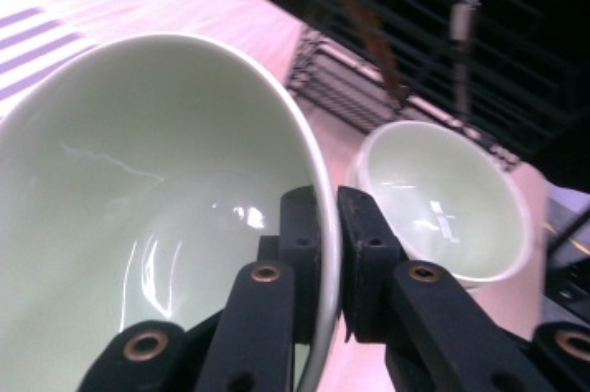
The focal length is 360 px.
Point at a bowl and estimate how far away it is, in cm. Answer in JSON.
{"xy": [449, 198], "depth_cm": 28.4}
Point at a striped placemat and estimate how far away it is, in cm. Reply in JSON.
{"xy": [0, 56], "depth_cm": 28.6}
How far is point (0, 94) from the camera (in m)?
0.268
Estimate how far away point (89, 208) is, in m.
0.162
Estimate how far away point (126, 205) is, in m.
0.170
